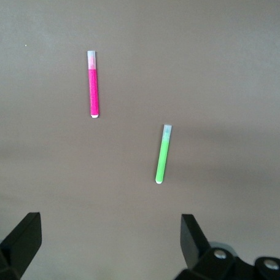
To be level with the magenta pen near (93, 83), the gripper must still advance 33.2 cm.
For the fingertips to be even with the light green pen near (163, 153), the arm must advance 34.5 cm.
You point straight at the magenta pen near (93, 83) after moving 5.8 cm left and 12.3 cm up.
